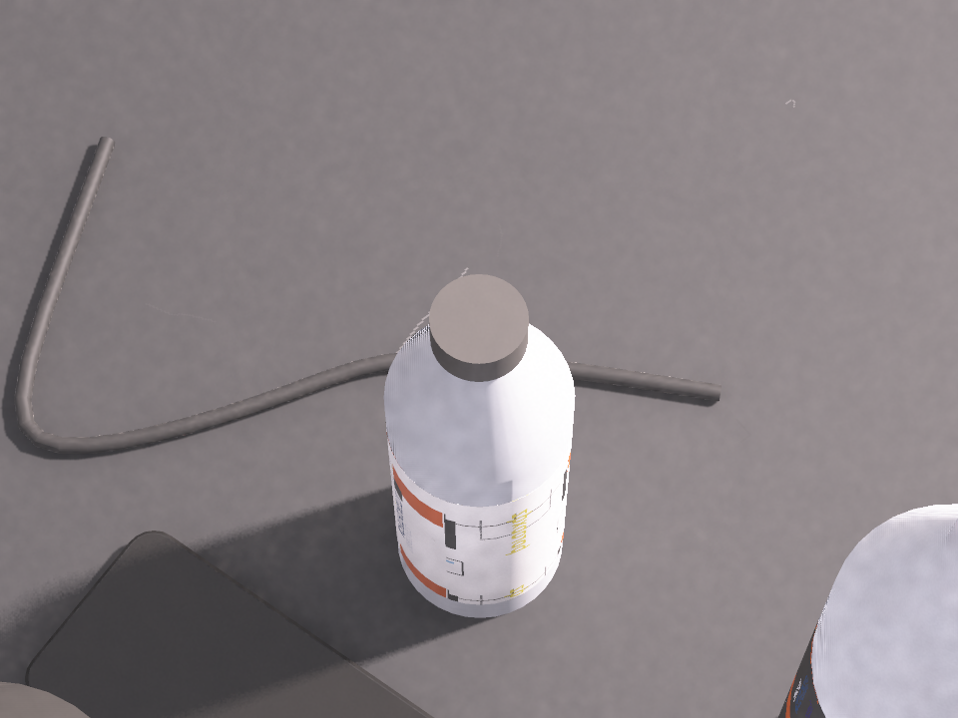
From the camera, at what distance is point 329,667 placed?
0.82 m

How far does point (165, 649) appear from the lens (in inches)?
32.34

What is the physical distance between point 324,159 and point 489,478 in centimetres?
24.4

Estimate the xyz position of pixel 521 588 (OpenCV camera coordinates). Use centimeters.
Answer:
(1.5, 8.3, 81.7)

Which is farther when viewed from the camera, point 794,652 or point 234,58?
point 234,58

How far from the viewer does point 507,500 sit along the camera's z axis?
0.73 meters

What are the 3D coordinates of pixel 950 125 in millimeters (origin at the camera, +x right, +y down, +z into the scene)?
(193, -96, 925)

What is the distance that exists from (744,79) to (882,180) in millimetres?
72

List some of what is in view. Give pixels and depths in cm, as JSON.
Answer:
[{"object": "bottle", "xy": [479, 451], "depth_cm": 70.8}]

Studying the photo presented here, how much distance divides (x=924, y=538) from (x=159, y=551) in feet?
1.09

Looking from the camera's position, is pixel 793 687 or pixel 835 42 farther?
pixel 835 42

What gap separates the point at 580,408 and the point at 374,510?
89 millimetres

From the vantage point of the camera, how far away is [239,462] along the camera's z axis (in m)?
0.86

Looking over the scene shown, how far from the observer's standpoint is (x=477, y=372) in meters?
0.68

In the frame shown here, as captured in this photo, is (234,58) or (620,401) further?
(234,58)

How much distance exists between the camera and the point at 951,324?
2.907 feet

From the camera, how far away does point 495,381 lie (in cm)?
69.1

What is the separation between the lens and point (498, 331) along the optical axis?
0.68m
